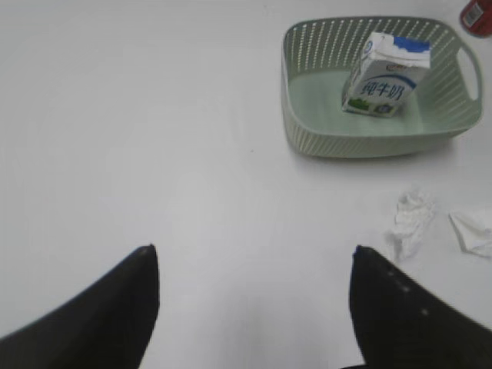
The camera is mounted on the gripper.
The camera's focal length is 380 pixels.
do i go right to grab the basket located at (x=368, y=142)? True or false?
true

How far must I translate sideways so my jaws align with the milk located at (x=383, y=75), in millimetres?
right by 145 mm

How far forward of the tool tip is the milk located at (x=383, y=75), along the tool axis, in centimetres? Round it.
33 cm

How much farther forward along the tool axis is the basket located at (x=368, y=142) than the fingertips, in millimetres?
290 mm

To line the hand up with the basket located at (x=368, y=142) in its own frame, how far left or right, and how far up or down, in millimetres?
right by 125 mm, down by 38 mm

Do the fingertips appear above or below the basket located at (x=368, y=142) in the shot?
below

